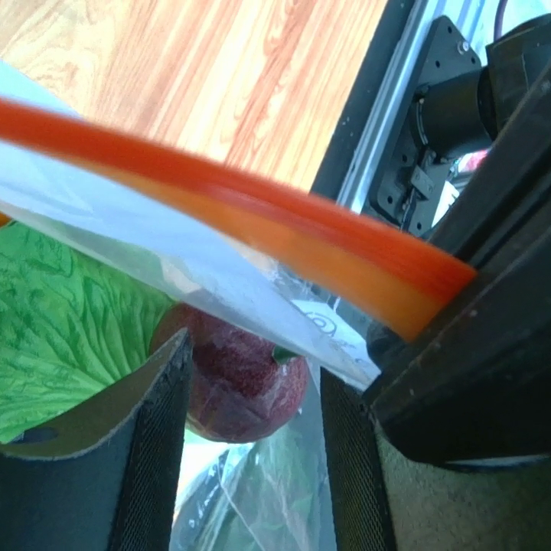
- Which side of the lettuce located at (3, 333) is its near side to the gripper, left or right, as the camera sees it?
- Right.
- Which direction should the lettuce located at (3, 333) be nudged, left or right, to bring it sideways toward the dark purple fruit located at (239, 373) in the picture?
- Right.
